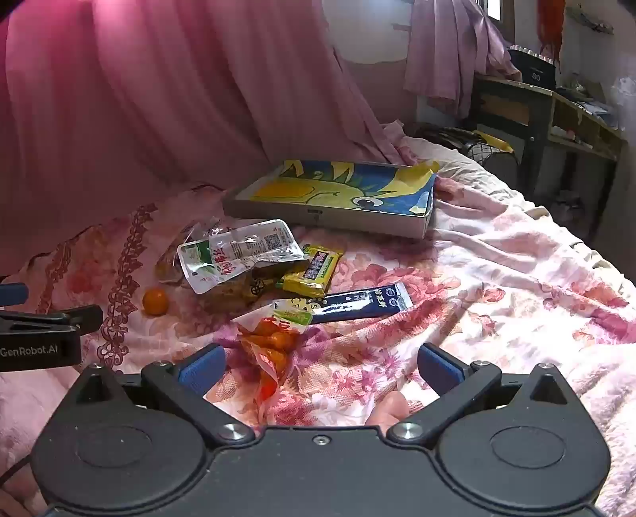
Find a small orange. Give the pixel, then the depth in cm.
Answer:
(155, 301), 32.5 cm

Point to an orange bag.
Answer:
[270,346]

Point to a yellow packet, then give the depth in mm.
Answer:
(314, 271), 370 mm

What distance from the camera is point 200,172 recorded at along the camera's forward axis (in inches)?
25.64

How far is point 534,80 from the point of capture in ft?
2.12

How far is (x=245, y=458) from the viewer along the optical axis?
0.159 ft

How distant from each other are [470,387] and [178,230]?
1.660ft

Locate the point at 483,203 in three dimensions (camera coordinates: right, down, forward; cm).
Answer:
(29.4, -12.7, 47.5)

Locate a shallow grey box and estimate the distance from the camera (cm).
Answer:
[330, 221], 44.6 cm

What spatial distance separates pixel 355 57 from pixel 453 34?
335 mm

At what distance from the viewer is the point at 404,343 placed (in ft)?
1.00

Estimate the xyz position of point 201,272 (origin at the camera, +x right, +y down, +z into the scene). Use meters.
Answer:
(-0.145, -0.002, 0.342)

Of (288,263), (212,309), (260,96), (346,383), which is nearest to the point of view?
(346,383)

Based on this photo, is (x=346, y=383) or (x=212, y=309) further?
(x=212, y=309)

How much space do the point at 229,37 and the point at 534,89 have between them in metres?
0.81

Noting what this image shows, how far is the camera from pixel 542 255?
0.37 metres

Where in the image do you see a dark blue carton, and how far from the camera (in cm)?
(362, 306), 33.8 cm

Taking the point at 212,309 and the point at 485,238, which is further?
the point at 485,238

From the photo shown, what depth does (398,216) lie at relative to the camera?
40.5 centimetres

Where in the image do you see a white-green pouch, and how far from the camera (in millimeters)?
[239, 255], 374 millimeters

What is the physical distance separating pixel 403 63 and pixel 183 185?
0.75 meters

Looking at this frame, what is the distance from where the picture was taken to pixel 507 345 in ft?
0.93

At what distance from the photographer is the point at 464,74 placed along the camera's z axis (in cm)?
70.8
